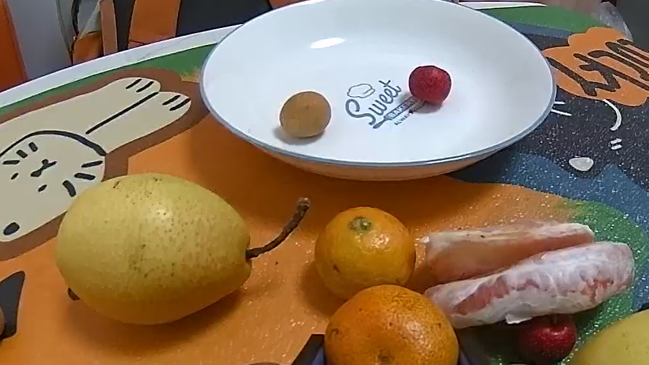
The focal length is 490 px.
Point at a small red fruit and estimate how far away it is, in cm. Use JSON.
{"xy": [428, 81], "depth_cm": 27.8}
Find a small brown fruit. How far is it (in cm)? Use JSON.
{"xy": [305, 114], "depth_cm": 25.4}
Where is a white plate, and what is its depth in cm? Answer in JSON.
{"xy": [352, 49], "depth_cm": 33.0}
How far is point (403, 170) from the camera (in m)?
0.21
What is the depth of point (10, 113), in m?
0.31
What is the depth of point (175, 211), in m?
0.17
